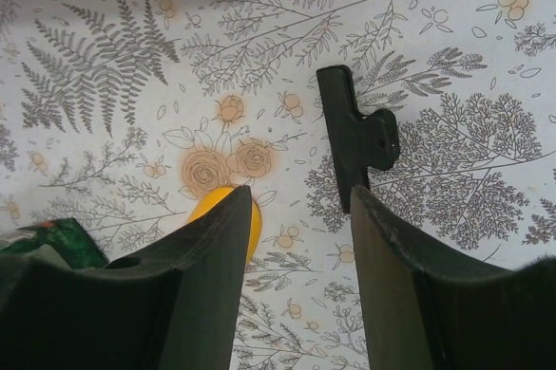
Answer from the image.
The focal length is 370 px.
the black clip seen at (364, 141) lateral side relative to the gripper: right
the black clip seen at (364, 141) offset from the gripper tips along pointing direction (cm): 7
